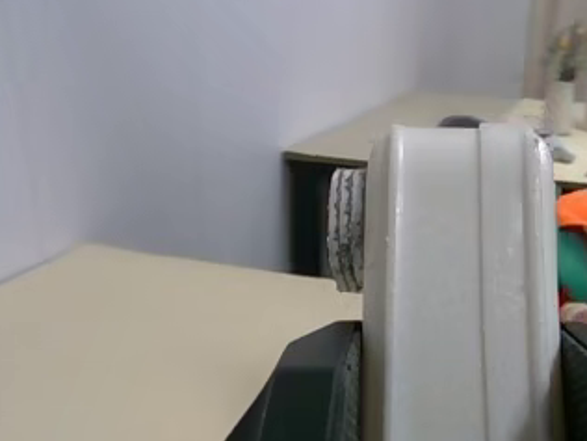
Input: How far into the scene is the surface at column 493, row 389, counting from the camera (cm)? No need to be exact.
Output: 8 cm
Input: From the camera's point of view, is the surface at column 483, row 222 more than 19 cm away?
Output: no
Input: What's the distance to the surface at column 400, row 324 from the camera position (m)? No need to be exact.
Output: 0.09 m
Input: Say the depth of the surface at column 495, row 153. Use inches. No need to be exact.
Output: 4 in
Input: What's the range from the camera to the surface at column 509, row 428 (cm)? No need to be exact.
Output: 8 cm
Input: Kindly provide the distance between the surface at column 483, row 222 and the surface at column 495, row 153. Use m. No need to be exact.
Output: 0.01 m
